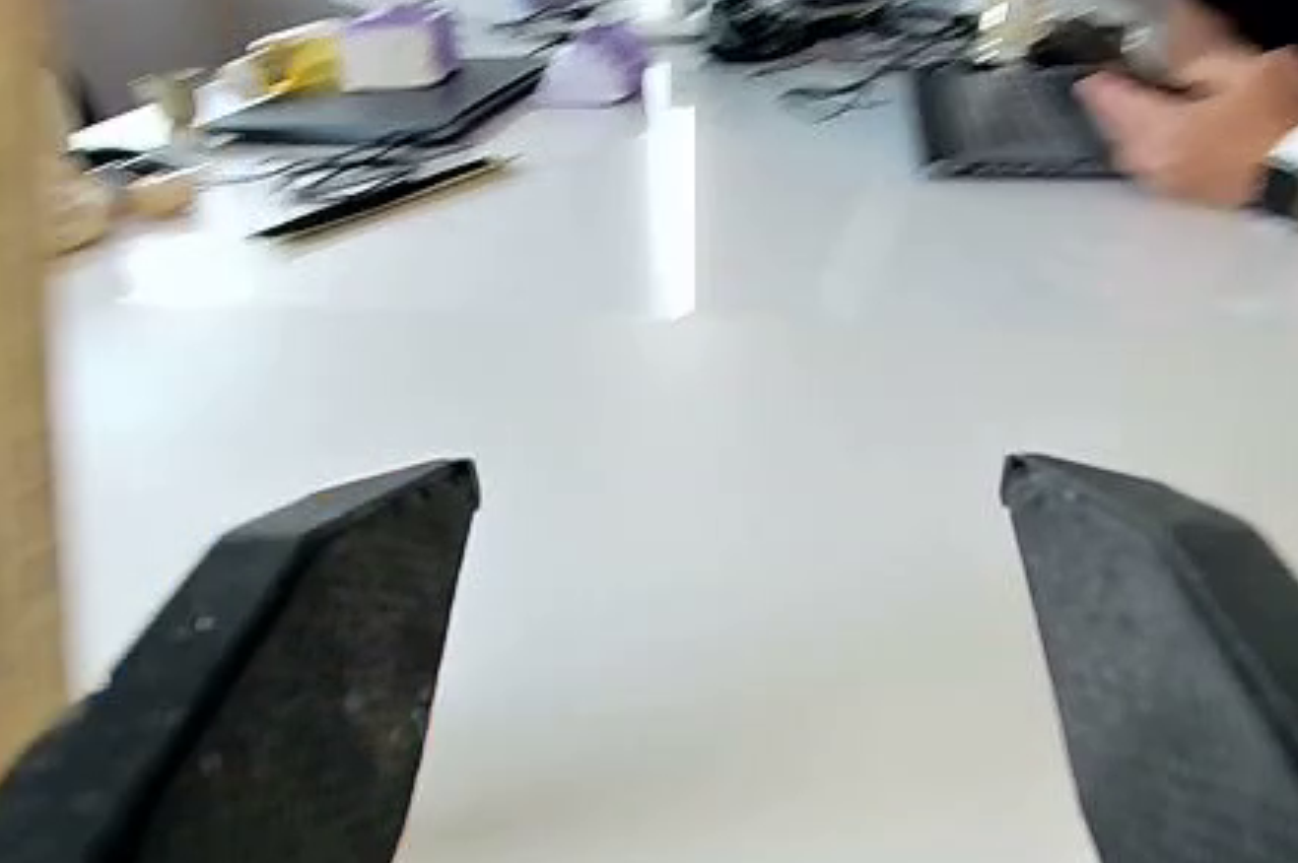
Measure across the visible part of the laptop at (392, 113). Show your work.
Real size ≈ 24.1 cm
Opposite edges: (249, 141), (536, 85)
Apparent size = sqrt((536 - 249)^2 + (141 - 85)^2) = 292 px
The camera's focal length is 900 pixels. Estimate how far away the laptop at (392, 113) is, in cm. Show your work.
Depth = focal length * real size / apparent size = 900 * 24.1 / 292 = 74.3 cm
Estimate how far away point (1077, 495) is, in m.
0.083
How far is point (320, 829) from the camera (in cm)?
6.8
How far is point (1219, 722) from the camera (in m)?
0.061
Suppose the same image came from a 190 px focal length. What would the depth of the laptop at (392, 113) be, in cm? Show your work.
Depth = focal length * real size / apparent size = 190 * 24.1 / 292 = 15.7 cm
